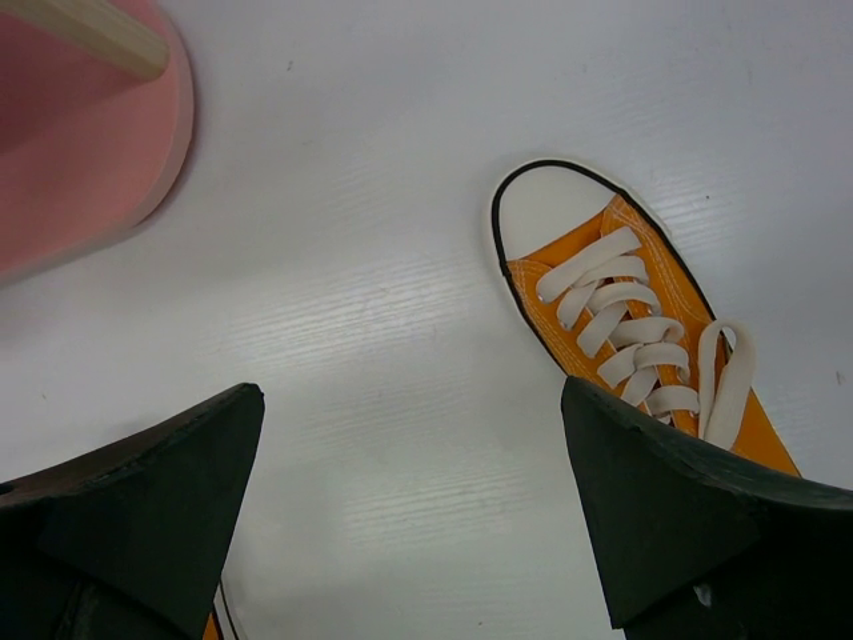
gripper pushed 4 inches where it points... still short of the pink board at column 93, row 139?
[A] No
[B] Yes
B

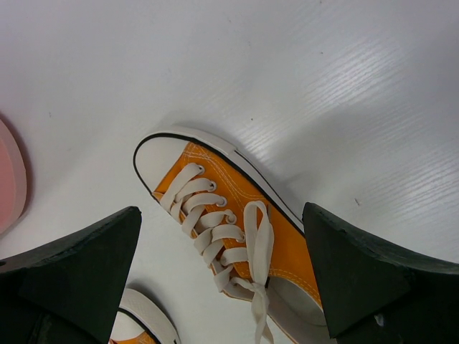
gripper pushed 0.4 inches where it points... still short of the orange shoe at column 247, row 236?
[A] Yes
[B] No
A

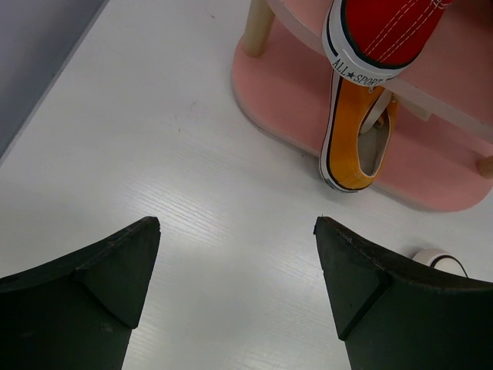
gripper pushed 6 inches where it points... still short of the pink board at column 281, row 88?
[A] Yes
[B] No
A

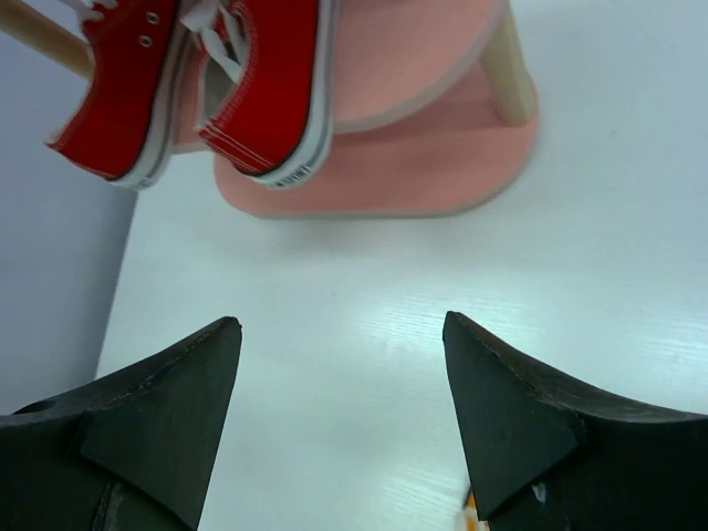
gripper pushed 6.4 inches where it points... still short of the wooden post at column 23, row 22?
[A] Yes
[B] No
A

